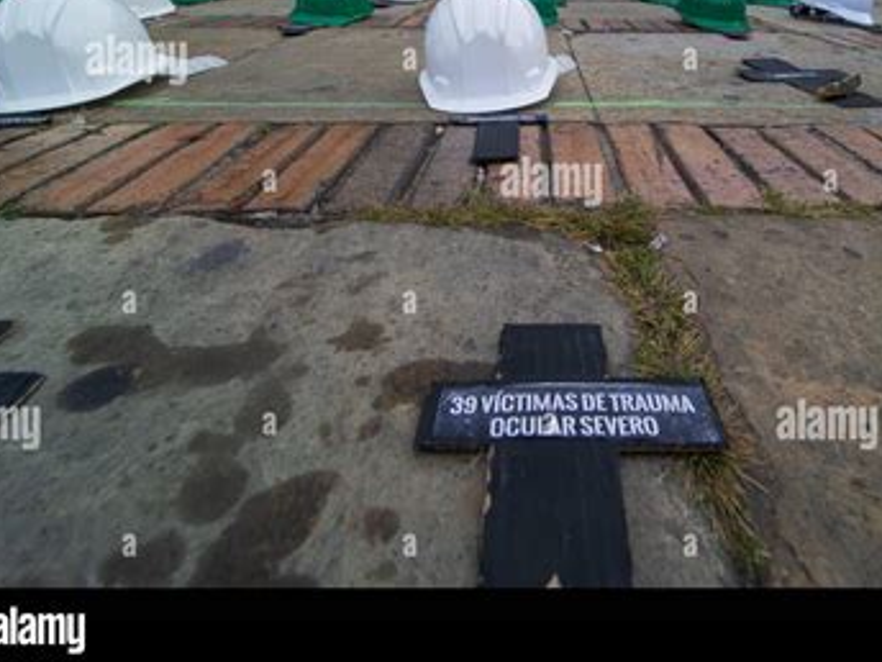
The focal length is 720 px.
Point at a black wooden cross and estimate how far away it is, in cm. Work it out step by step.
Position in the image: (560, 452)
Edge pixels: (521, 586), (598, 327)
Size in the image = √((598 − 521)² + (586 − 327)²) = 270 px
Physical size ≈ 23.7 cm
Depth = focal length × physical size ÷ size in the image = 720 × 23.7 ÷ 270 = 63.2 cm
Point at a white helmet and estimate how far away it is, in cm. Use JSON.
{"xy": [62, 50], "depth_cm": 123.8}
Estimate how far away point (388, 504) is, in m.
0.600
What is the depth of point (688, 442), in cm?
63.2
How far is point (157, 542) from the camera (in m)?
0.578
